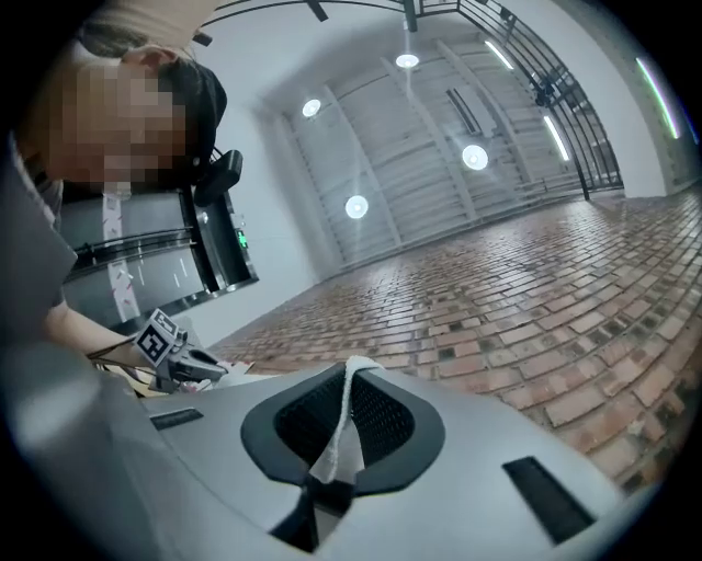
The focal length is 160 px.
How much farther from the camera is the background beneath glowing round lights at pixel (475, 157) than the spot at (407, 263) (meters)? Just the number.
0.39

How much farther from the camera is the spot at (423, 220) than the spot at (219, 268) (meters)? Just the number.
1.82

How much farther from the camera is the spot at (431, 150) than the spot at (260, 355) (meters)? Just the number.
2.51

